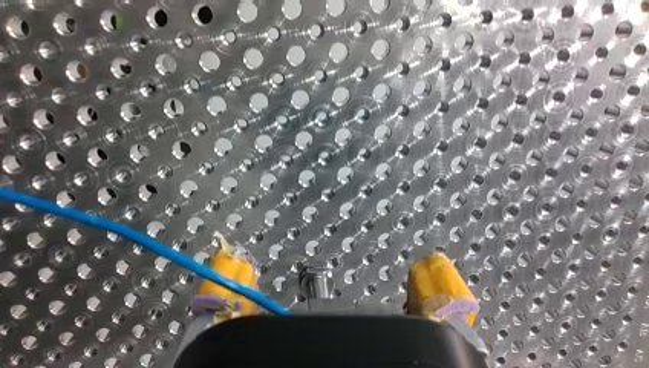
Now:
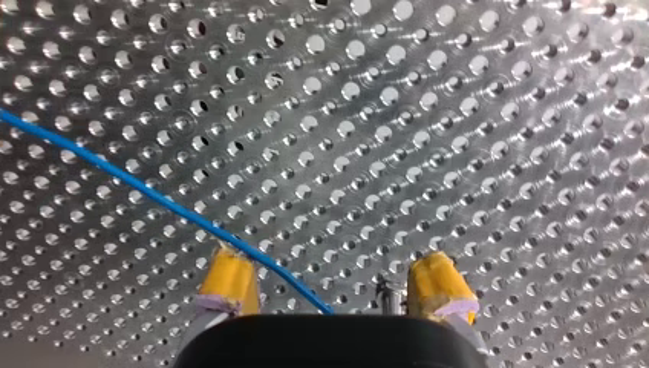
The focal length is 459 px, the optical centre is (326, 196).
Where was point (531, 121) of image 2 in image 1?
[404, 55]
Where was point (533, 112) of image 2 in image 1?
[403, 45]
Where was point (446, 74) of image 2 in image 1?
[304, 23]
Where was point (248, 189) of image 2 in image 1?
[125, 201]
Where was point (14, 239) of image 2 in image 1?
out of view
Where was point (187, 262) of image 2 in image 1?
[77, 307]
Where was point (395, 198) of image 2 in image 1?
[291, 172]
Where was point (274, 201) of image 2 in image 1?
[159, 208]
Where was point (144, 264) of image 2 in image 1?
[27, 323]
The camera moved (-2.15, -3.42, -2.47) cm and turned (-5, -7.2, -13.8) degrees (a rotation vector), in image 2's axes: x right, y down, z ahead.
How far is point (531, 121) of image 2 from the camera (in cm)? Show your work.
In image 1: (404, 55)
Lens distortion: small
Without the rotation = (404, 55) rotated by (5, 7.2, 13.8) degrees = (507, 36)
Parallax in y = 36 - 121 = -85 px
Pixels from centre = 36 - 196 = -160 px
Depth = (focal length × move down - pixels from centre × move ahead) / parallax = (459 × (-3.42) - (-160) × (-2.47)) / (-85) = (-1569.78 - 395.2) / (-85) = -1964.98 / (-85) = 23.1 cm
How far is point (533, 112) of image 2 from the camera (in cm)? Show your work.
In image 1: (403, 45)
Lens distortion: small
Without the rotation = (403, 45) rotated by (5, 7.2, 13.8) degrees = (509, 25)
Parallax in y = 25 - 112 = -87 px
Pixels from centre = 25 - 196 = -171 px
Depth = (focal length × move down - pixels from centre × move ahead) / parallax = (459 × (-3.42) - (-171) × (-2.47)) / (-87) = (-1569.78 - 422.37) / (-87) = -1992.15 / (-87) = 22.9 cm
